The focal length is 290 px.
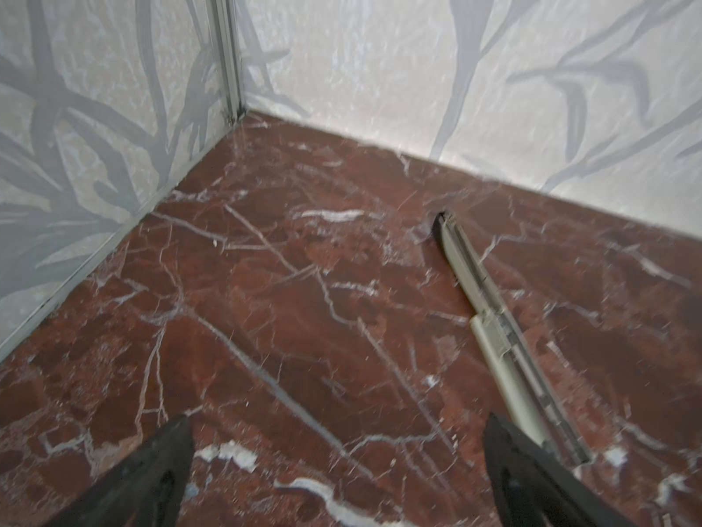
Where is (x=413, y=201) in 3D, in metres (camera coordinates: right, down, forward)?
(0.094, -0.088, 0.451)

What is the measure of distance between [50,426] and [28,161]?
0.23m

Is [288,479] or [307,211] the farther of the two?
[307,211]

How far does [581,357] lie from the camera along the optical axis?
34.1 cm

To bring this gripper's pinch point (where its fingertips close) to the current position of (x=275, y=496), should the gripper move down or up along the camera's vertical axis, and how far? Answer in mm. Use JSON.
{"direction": "down", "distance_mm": 115}

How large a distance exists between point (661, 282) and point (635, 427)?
23.7cm

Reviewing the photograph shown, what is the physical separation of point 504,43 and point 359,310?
40.6 cm

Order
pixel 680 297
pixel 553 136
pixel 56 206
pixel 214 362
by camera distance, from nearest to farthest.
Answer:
1. pixel 214 362
2. pixel 56 206
3. pixel 680 297
4. pixel 553 136

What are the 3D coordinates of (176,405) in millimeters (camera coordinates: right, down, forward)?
(-150, 113, 246)

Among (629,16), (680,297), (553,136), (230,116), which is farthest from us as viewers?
(230,116)

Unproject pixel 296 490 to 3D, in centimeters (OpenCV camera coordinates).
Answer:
(-4.3, 16.4, 22.8)

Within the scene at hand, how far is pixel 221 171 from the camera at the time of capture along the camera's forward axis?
425 millimetres

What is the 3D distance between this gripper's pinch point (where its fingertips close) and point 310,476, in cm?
17.9

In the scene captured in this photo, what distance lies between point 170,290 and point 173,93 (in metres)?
0.30

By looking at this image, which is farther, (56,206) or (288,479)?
(56,206)

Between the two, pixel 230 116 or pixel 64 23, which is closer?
pixel 64 23

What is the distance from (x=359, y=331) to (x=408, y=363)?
5.7 centimetres

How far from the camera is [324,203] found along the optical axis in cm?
42.0

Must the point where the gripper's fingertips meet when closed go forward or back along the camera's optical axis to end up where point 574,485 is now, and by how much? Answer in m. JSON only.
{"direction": "back", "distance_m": 0.027}

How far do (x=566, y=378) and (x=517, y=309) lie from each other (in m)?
0.08

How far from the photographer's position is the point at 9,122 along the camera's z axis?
0.25 metres

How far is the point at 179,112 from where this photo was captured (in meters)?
0.45

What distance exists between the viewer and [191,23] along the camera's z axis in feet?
1.39

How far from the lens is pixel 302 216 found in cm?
39.7

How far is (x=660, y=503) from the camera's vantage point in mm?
268

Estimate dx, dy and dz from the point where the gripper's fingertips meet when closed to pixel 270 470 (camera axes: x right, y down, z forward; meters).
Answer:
(-0.059, 0.103, 0.138)

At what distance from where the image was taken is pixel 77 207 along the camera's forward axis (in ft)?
1.09
